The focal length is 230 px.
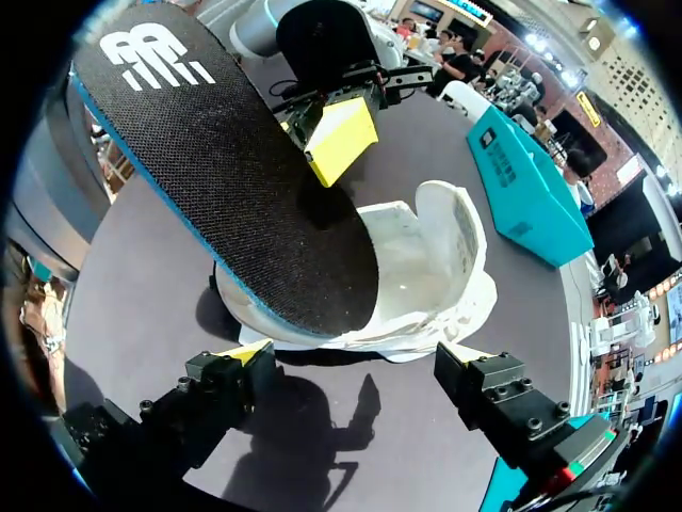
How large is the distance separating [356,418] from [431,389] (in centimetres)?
9.2

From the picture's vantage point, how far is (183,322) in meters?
0.166

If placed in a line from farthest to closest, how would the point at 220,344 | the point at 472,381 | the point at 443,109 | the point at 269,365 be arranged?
the point at 443,109 > the point at 220,344 > the point at 269,365 > the point at 472,381

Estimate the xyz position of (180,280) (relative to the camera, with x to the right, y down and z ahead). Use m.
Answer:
(-0.182, 0.018, 0.180)

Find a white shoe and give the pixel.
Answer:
(422, 271)

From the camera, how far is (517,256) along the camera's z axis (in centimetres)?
37.4

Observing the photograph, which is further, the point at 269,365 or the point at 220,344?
the point at 220,344

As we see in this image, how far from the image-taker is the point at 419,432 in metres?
0.190

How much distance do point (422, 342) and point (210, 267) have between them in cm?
22.1

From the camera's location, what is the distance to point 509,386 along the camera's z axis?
0.055 meters

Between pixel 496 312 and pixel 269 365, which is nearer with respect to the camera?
pixel 269 365

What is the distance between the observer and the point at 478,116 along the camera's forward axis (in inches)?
43.51

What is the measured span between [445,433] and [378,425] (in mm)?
95

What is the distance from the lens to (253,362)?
80 millimetres

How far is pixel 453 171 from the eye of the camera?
0.412m

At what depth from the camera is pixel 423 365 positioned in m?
0.226

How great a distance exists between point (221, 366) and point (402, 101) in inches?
26.96

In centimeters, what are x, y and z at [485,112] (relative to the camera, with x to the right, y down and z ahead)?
(35.9, -41.7, 44.4)
